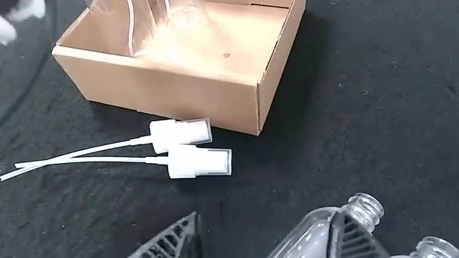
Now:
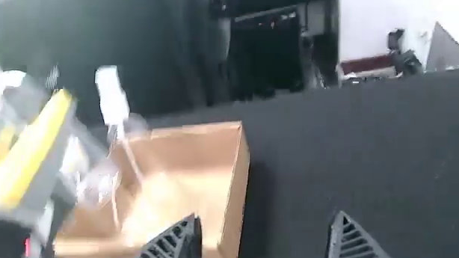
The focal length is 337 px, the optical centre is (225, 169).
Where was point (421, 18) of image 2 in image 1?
out of view
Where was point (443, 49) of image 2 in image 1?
out of view
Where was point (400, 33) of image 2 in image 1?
out of view
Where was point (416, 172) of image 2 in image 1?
out of view
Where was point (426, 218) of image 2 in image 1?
out of view
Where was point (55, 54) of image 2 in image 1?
out of view
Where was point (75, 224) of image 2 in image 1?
[82, 25]
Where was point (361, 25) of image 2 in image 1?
out of view
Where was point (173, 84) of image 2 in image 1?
out of view
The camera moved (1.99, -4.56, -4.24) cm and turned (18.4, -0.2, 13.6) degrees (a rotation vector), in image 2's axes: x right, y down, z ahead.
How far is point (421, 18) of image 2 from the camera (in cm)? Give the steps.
Match in image 1: out of view, so can't triangulate
Depth: about 118.2 cm
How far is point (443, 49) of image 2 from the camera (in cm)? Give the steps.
Match in image 1: out of view, so can't triangulate
Depth: about 100.4 cm
